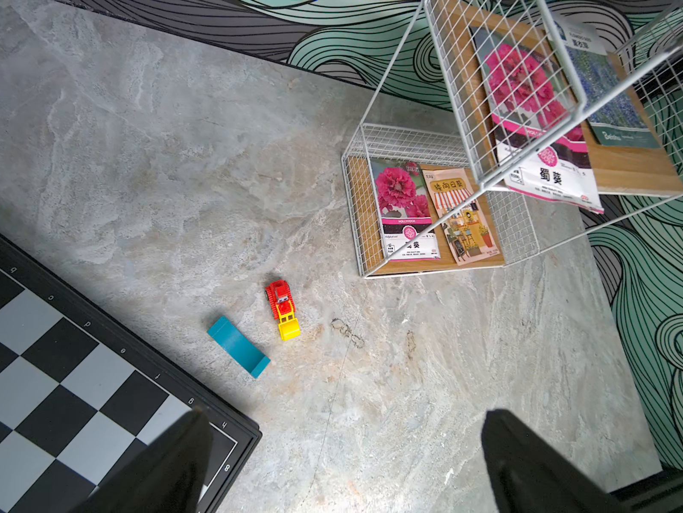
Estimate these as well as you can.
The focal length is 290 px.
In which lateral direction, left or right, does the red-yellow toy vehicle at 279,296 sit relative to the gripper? left
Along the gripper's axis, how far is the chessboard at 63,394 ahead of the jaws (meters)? 0.117m
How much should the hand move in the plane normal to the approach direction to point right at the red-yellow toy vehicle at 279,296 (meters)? left by 0.084m / down by 0.111m
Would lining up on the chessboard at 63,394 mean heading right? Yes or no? no
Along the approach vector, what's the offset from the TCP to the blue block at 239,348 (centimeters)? 20.2cm
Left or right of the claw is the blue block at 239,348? left
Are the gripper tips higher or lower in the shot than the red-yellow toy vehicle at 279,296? lower
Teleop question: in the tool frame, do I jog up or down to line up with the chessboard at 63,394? down
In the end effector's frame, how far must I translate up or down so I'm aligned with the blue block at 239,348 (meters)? down by 0.155m
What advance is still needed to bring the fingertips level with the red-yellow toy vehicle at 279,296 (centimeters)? 24.1cm
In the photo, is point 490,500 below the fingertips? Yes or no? yes
